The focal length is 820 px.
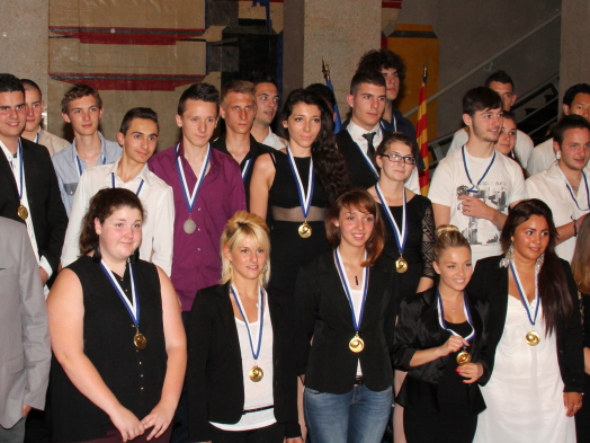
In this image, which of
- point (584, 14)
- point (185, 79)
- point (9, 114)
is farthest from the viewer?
point (185, 79)

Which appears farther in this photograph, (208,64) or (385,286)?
(208,64)

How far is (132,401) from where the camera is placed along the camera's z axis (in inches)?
121

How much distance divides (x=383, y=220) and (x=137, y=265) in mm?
1235

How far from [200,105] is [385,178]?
952 mm

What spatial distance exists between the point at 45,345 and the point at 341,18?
431 cm

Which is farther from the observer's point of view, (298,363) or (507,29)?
(507,29)

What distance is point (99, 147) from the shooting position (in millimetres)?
4649

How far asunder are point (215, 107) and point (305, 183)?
1.90ft

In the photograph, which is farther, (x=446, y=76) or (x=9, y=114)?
(x=446, y=76)

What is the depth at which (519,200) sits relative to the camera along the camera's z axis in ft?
14.4

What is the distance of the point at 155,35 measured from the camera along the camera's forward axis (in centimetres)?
911

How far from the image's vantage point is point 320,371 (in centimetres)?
349

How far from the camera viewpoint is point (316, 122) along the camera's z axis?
4.11 metres

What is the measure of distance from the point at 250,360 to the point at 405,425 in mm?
855

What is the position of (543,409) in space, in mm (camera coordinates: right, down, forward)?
(1099, 842, 3809)

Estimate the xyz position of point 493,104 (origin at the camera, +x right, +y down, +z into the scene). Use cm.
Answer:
(99, -59, 431)

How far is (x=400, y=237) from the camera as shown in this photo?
3936 mm

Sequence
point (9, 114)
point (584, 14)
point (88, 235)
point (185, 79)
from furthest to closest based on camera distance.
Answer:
point (185, 79)
point (584, 14)
point (9, 114)
point (88, 235)

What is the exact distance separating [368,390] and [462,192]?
4.18 feet

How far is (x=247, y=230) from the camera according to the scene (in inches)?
131

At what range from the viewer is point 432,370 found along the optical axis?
3.66 meters

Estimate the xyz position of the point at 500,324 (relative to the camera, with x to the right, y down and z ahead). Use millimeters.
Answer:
(907, 459, 3789)
